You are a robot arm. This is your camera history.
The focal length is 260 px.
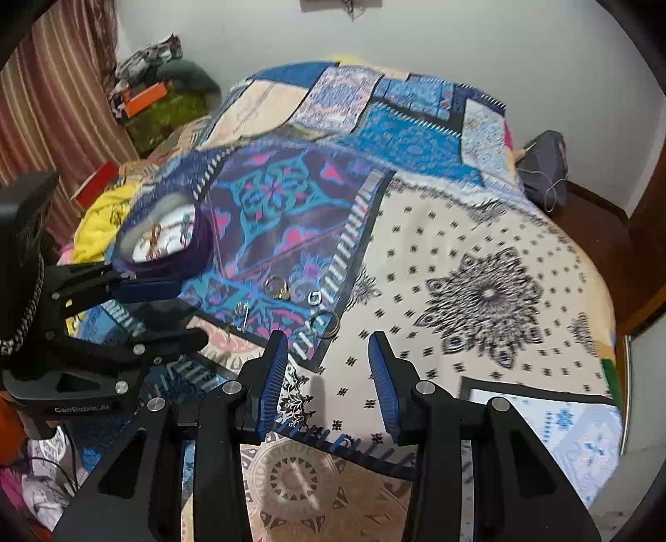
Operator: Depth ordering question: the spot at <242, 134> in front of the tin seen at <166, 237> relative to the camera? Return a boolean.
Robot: False
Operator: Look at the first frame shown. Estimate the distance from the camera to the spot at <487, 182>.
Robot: Its depth is about 14.0 in.
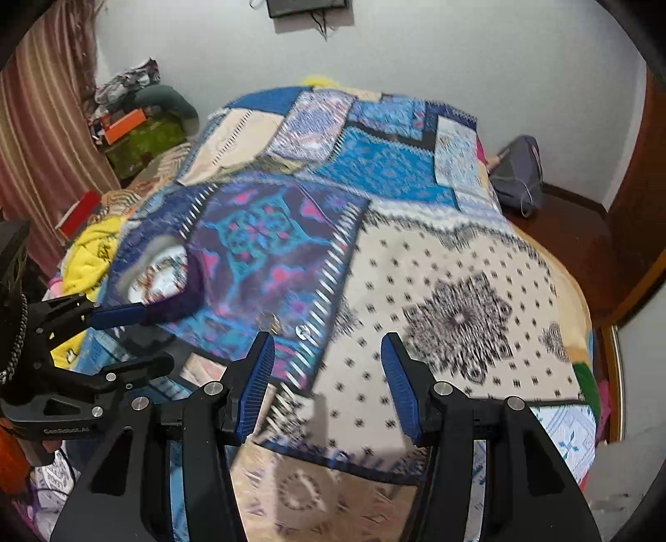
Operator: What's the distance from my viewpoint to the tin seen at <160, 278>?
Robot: Its depth is about 9.1 in.
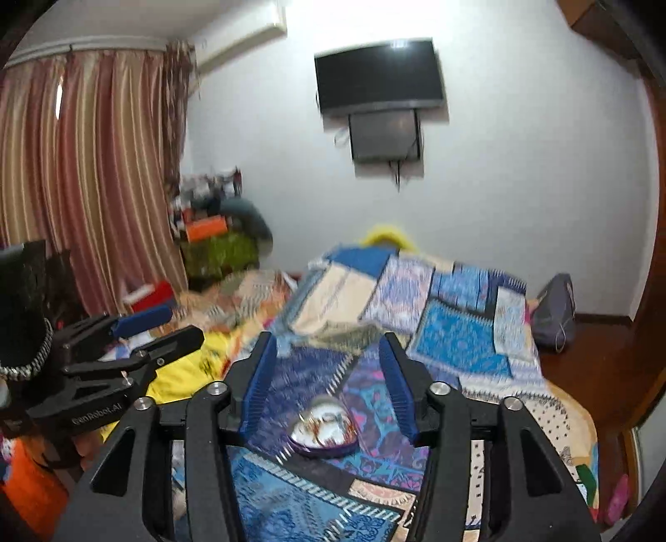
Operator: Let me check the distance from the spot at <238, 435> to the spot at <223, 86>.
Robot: Somewhere around 92.3 in.
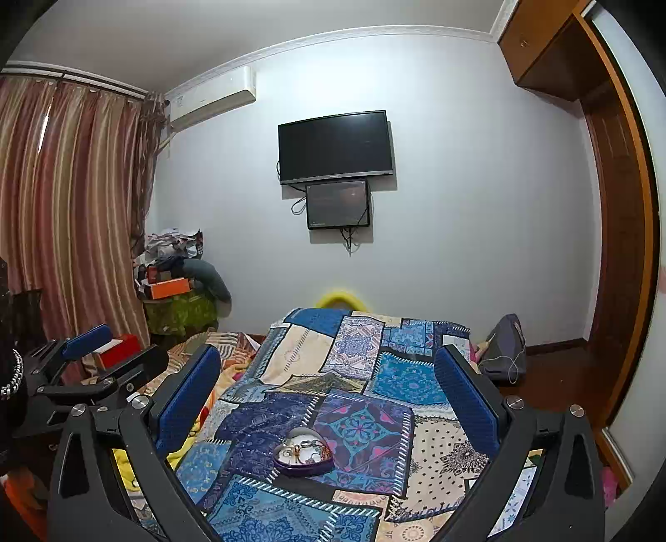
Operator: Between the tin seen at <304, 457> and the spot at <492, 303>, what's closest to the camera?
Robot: Looks like the tin seen at <304, 457>.
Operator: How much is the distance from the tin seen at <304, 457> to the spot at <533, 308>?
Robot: Looks like 73.6 in.
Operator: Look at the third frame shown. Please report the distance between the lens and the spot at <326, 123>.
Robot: 56.1 in, roughly.
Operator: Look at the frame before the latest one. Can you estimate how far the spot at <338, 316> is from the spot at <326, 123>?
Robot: The distance is about 50.6 in.
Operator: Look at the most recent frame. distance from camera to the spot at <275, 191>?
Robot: The camera is 67.6 in from the spot at <275, 191>.
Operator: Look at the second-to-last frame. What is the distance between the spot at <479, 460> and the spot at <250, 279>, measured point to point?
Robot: Approximately 48.8 in.
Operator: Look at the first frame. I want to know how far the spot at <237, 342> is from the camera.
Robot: About 7.1 in.
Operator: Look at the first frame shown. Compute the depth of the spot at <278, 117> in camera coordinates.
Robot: 20.7 in or so.
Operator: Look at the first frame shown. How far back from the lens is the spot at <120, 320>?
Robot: The depth is 7.4 in.
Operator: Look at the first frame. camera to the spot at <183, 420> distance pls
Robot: Roughly 2.3 in.
